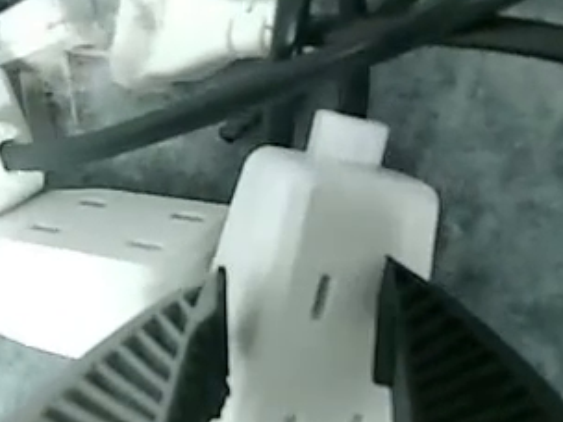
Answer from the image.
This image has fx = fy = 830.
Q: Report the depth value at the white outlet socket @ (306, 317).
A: 12.2 cm
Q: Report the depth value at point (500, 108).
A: 12.8 cm
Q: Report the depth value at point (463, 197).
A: 13.2 cm
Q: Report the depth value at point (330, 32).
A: 12.8 cm
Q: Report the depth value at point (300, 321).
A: 12.2 cm
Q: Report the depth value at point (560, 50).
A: 11.6 cm
